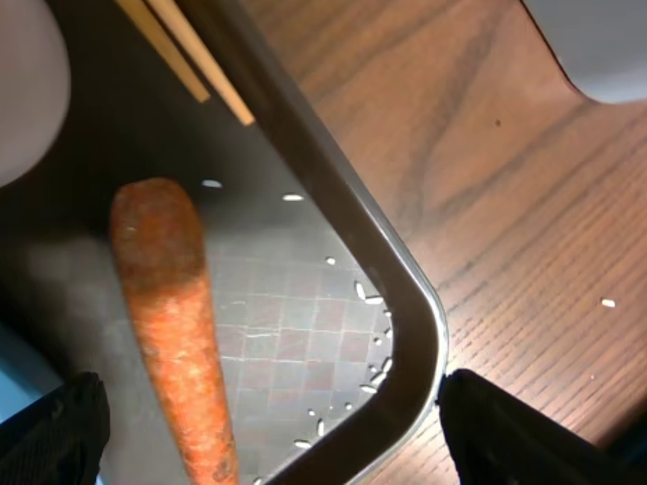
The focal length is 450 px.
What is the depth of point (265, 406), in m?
0.174
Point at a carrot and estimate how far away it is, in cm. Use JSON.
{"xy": [154, 220], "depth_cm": 12.6}
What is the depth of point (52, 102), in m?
0.139
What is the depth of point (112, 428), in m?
0.164
